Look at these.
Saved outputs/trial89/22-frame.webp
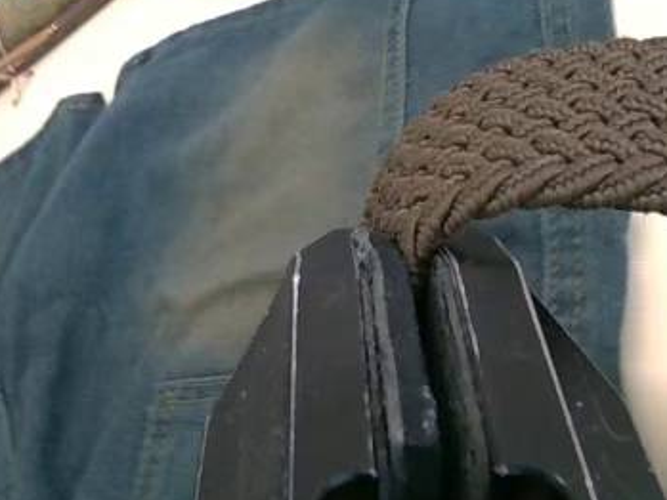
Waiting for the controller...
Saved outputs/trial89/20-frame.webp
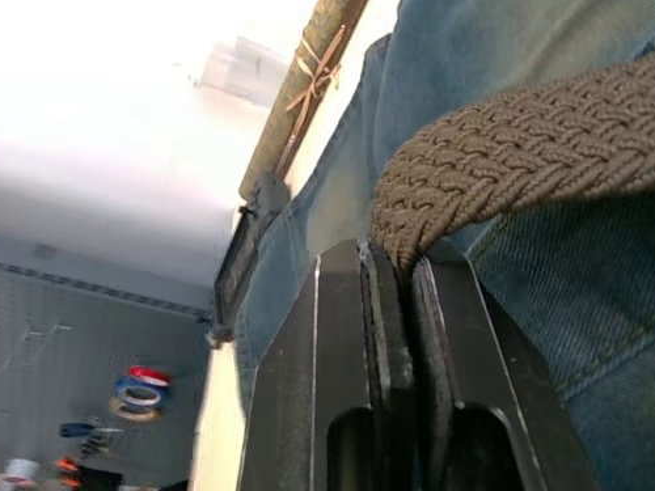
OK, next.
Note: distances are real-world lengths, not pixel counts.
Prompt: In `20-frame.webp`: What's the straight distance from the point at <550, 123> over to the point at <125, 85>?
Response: 76.6 cm

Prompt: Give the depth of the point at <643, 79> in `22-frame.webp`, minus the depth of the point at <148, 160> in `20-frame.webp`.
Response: -76.1 cm

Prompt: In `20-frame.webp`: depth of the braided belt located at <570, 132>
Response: 6.9 cm

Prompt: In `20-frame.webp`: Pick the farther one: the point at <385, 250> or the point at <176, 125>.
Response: The point at <176, 125>

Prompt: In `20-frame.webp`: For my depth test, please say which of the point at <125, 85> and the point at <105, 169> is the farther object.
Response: The point at <105, 169>

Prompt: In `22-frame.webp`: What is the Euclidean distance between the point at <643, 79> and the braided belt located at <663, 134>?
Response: 0.7 cm

